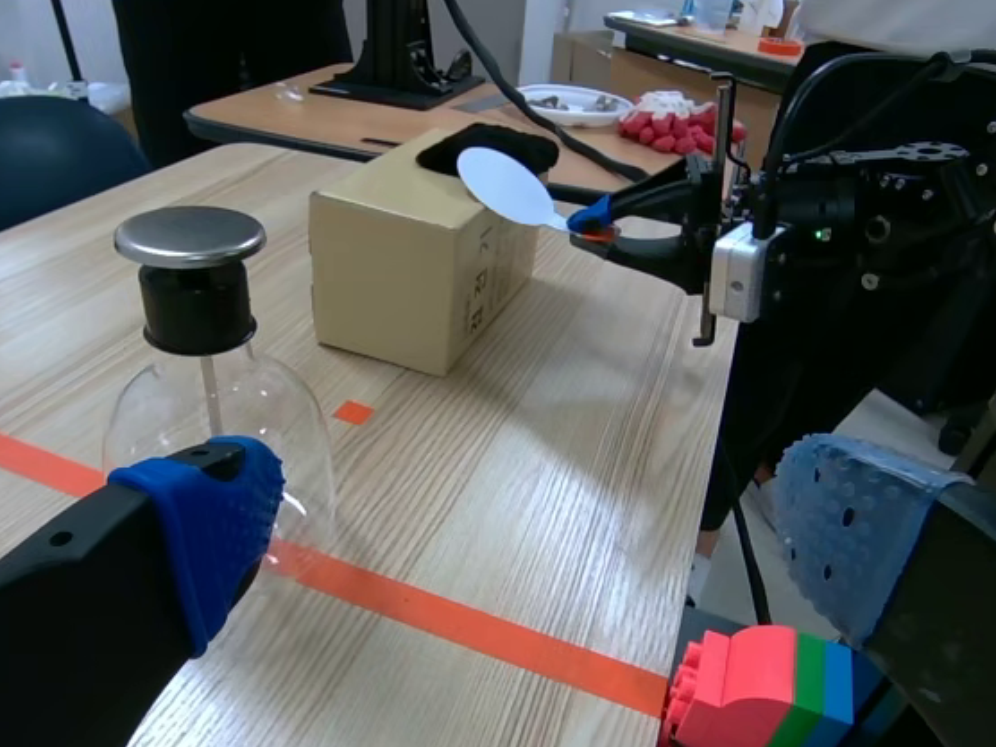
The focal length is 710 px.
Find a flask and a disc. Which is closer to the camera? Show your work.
Flask: pixel (219, 416), depth ≈ 26.5 cm
Disc: pixel (507, 185), depth ≈ 44.0 cm
Compare the depths: 26.5 < 44.0
Answer: flask
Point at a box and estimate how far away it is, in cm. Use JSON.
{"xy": [416, 255], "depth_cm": 41.3}
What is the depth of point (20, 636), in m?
0.065
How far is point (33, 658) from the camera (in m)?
0.067
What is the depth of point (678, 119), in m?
0.906
